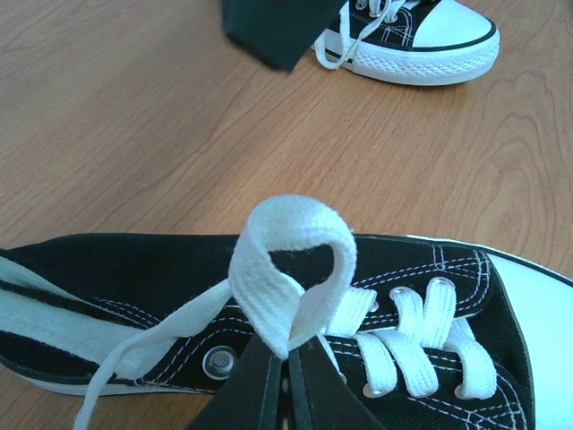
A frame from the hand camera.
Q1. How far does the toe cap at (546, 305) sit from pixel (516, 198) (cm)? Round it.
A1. 10 cm

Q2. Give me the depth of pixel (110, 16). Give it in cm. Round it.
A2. 30 cm

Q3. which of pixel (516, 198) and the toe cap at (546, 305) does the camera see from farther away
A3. pixel (516, 198)

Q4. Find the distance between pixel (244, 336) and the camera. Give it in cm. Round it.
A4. 10 cm

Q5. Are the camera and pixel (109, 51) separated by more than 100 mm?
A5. yes

